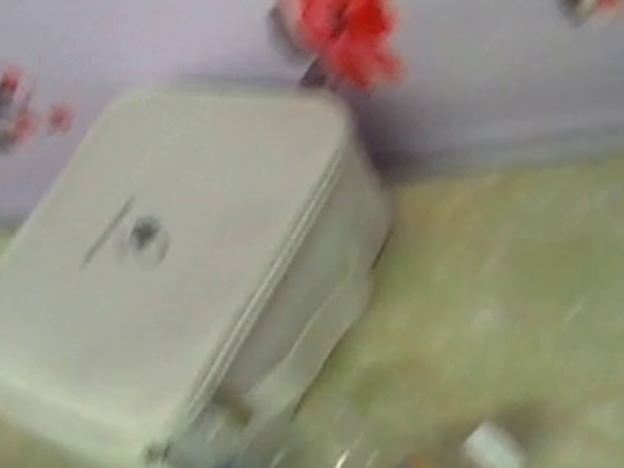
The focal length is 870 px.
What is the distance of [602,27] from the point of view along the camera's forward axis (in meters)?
0.526

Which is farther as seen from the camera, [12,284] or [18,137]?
[18,137]

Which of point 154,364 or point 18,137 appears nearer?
point 154,364

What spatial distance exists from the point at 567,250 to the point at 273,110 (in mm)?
205

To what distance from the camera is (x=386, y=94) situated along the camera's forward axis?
1.985 feet

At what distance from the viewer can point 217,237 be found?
51.8cm

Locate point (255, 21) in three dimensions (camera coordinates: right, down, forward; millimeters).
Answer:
(-37, -139, 580)

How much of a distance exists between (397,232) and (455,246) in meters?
0.045

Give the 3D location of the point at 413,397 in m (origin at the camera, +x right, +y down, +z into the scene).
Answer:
(0.060, 0.096, 0.503)

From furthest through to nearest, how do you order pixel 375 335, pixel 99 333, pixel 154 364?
pixel 375 335 → pixel 99 333 → pixel 154 364

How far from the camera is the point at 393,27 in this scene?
560mm

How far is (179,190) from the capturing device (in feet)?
1.834

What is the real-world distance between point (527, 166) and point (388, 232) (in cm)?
10.1

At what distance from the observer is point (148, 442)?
44.4cm

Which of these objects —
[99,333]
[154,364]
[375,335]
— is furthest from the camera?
[375,335]

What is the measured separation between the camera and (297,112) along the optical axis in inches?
21.79

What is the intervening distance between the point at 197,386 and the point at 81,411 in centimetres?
7.3

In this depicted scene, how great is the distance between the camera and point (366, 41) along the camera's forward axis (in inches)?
22.54

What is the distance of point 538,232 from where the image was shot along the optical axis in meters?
0.539

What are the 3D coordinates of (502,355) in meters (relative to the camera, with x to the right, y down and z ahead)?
(0.110, 0.070, 0.496)

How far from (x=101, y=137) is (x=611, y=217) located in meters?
0.354

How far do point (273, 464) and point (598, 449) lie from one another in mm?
177

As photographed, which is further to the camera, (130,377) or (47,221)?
(47,221)
